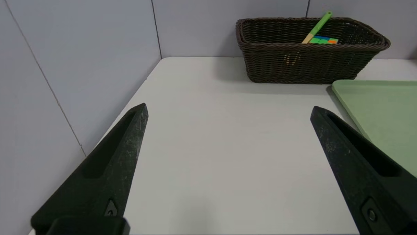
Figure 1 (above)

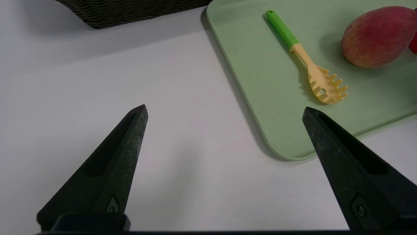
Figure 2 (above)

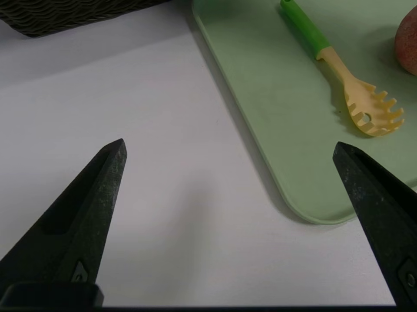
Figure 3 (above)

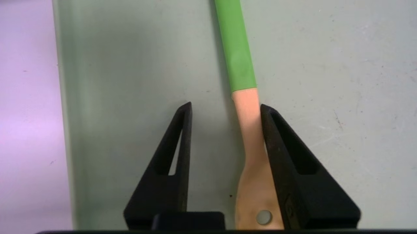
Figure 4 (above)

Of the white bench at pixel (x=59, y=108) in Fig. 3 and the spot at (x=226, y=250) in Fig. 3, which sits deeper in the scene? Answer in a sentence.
It would be the white bench at pixel (x=59, y=108) in Fig. 3.

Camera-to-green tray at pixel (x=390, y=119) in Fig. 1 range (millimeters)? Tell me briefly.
371 millimeters from the camera.

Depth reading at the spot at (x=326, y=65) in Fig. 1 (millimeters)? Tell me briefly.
Roughly 447 millimeters.

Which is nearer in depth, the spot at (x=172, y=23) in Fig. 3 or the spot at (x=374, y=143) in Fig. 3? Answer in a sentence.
The spot at (x=374, y=143) in Fig. 3 is the nearer one.

